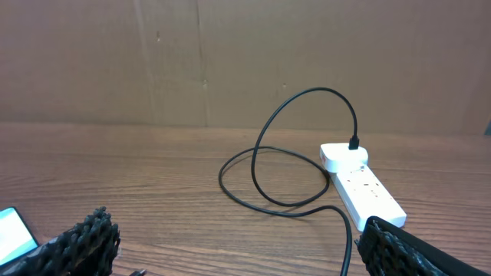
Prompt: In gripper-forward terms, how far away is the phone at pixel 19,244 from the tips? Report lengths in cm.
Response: About 15.1 cm along the axis.

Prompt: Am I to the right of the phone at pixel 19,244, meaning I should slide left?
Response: yes

